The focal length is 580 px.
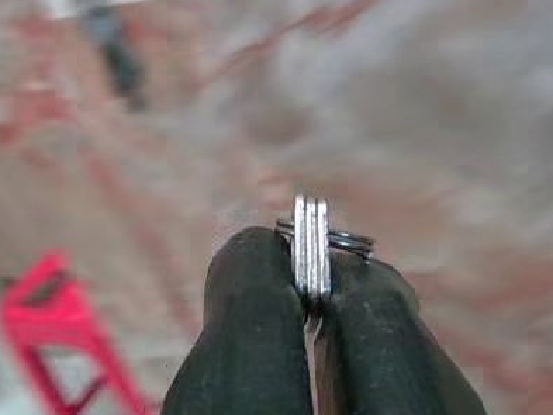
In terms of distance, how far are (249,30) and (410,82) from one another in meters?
0.12

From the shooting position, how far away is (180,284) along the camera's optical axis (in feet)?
1.81

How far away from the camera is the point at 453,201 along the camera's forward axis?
39.8 centimetres

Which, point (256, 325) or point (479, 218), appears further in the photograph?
point (479, 218)

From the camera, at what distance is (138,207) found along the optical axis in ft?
1.72

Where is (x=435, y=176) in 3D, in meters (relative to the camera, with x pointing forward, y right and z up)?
(0.395, 0.109, 0.022)

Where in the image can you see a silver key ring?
(313, 246)

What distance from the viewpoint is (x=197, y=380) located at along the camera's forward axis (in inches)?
2.39

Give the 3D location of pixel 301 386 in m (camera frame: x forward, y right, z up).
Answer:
(0.060, 0.003, -0.019)

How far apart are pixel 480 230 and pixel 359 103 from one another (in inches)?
4.83

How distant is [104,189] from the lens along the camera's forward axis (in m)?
0.53

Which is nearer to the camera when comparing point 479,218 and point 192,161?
point 479,218

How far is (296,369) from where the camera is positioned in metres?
0.06

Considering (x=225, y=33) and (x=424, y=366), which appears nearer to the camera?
(x=424, y=366)

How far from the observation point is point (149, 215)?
1.718 ft

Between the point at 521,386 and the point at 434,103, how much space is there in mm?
242

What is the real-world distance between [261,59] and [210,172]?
0.11m

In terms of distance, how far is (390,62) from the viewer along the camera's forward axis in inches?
14.57
